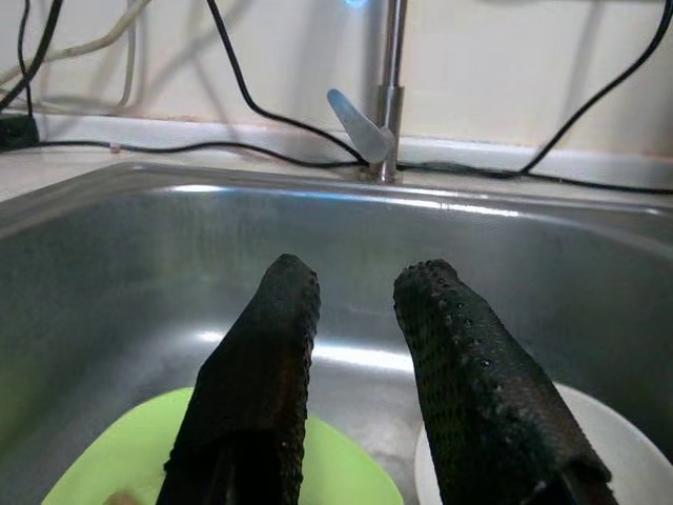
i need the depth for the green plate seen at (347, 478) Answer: About 11.1in
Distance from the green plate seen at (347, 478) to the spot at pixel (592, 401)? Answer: About 7.4in
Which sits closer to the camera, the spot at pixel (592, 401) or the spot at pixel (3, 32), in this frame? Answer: The spot at pixel (592, 401)
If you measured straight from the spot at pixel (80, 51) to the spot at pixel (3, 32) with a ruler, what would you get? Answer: About 4.4in
